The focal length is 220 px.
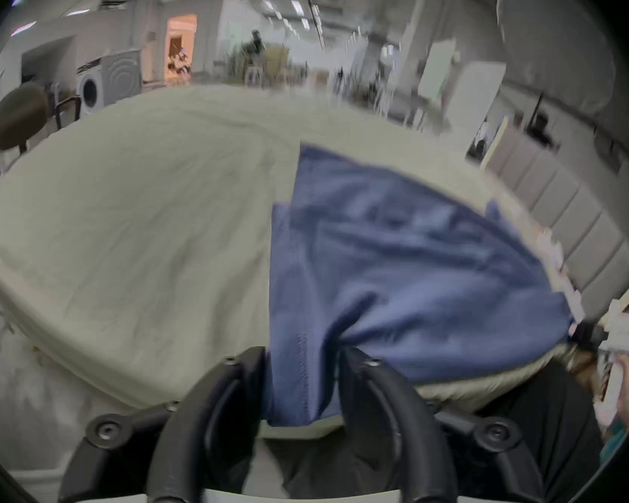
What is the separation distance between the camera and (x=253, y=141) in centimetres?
25.0

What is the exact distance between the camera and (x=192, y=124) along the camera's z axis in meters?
0.257

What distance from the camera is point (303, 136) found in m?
0.295

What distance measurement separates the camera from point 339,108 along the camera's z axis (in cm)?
54.9

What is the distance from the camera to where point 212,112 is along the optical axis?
304 millimetres

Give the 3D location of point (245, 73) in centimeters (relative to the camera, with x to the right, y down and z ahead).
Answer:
(-137.6, -375.7, 337.7)

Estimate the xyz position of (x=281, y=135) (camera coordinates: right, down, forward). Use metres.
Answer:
(-0.046, -0.166, 0.279)

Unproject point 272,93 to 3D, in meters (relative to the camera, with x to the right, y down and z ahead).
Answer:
(-0.113, -0.454, 0.504)

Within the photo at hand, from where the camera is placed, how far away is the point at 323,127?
352mm

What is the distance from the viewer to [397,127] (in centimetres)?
60.9

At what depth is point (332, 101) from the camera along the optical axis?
0.626m

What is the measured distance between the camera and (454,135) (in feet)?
8.286
